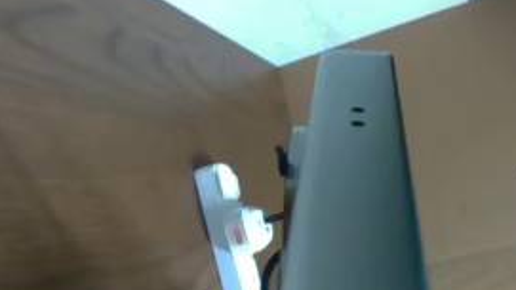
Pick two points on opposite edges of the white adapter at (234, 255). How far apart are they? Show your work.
Physical span ≈ 5.7 cm
Edges: (215, 261), (265, 247)
Span in pixels = sqrt((265 - 215)^2 + (261 - 247)^2) = 52 px
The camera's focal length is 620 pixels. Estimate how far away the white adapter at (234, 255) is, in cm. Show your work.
Distance = focal length * physical span / span in pixels = 620 * 5.7 / 52 = 68.0 cm
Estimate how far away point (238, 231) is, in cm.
66.8
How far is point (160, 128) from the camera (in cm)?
64.8
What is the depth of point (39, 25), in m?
0.494
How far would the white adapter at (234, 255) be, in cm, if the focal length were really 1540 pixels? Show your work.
Distance = focal length * physical span / span in pixels = 1540 * 5.7 / 52 = 168.8 cm
